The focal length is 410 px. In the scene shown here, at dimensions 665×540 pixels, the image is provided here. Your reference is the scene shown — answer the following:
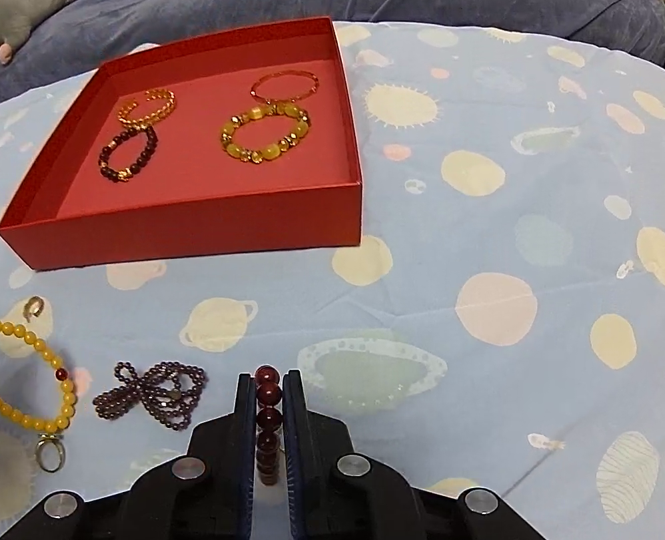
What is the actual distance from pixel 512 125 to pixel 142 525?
0.346m

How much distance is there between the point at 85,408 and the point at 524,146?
349 mm

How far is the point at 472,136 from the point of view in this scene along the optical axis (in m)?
0.295

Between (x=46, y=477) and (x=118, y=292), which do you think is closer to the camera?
(x=46, y=477)

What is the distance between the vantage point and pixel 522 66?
1.184 feet

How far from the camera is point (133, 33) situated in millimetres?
740

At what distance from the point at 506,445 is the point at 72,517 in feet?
0.589

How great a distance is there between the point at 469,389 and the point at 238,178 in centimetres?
20.4

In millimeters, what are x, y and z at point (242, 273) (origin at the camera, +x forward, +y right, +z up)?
(237, -52, -2)

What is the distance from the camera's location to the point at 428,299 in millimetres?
220

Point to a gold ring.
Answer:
(51,455)

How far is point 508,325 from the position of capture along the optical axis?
0.679 feet

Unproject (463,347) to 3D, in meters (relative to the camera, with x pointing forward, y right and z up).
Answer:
(0.202, 0.068, -0.039)

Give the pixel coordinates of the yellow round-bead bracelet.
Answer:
(28, 377)

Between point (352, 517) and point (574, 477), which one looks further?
point (574, 477)

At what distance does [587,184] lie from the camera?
0.861 feet

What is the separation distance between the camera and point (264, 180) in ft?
0.916

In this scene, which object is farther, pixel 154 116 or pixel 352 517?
pixel 154 116

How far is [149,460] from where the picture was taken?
17.6 cm
